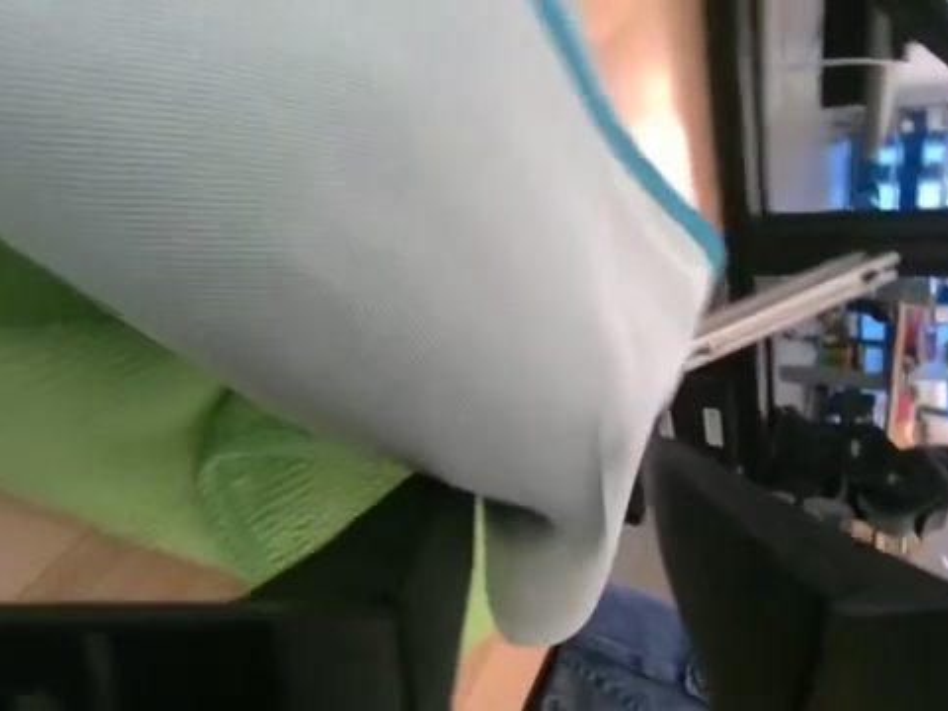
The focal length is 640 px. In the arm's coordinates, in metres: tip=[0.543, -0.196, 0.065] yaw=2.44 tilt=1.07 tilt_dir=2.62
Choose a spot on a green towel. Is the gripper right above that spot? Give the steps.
Green towel: at (26, 392)
Where the gripper would land: (567, 473)
Gap right in the image ≈ -0.054 m
Gap up in the image ≈ 0.019 m
Image right, in the arm's axes = (cos(yaw), sin(yaw)) = (cos(2.44), sin(2.44)) = (-0.764, 0.645)
Image up, in the arm's axes = (-sin(yaw), cos(yaw)) = (-0.645, -0.764)
Move = gap right × image right + gap up × image up = -0.054 × (-0.764, 0.645) + 0.019 × (-0.645, -0.764) = (0.029, -0.049) m
New position = tip + move = (0.543, -0.196) + (0.029, -0.049) = (0.572, -0.245) m
Length of the move = √(0.029² + (-0.049)²) = 0.057 m
Lined up (within 0.02 m)? 0.057 ≥ 0.02, so no
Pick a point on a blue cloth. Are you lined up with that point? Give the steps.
Blue cloth: at (607, 662)
Where the gripper would land: (567, 473)
Gap right in the image ≈ 0.147 m
Gap up in the image ≈ -0.147 m
Image right, in the arm's axes = (cos(yaw), sin(yaw)) = (cos(2.44), sin(2.44)) = (-0.764, 0.645)
Image up, in the arm's axes = (-sin(yaw), cos(yaw)) = (-0.645, -0.764)
Move = gap right × image right + gap up × image up = 0.147 × (-0.764, 0.645) + (-0.147) × (-0.645, -0.764) = (-0.017, 0.207) m
New position = tip + move = (0.543, -0.196) + (-0.017, 0.207) = (0.526, 0.011) m
Length of the move = √((-0.017)² + 0.207²) = 0.208 m
Lined up (within 0.02 m)? 0.208 ≥ 0.02, so no
